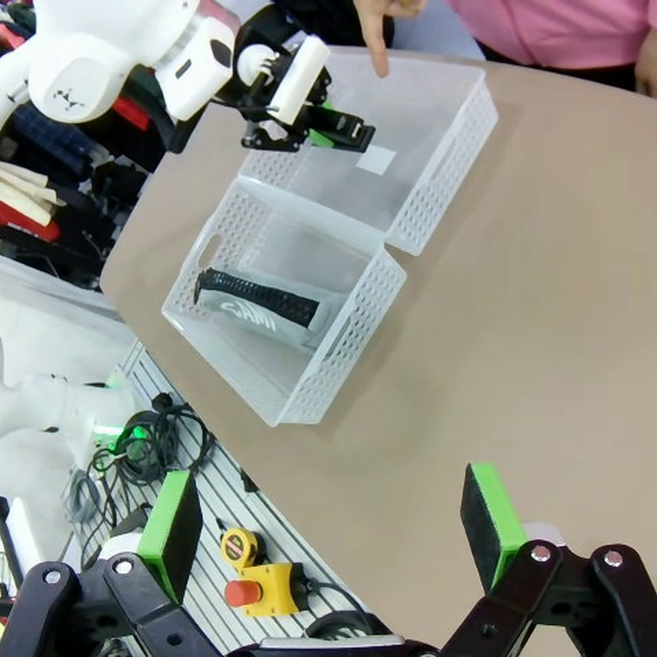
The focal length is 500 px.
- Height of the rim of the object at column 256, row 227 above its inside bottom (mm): 71
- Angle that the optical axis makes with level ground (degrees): 49
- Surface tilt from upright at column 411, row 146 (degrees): 89
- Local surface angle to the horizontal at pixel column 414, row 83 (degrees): 80
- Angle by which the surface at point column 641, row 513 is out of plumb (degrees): 90
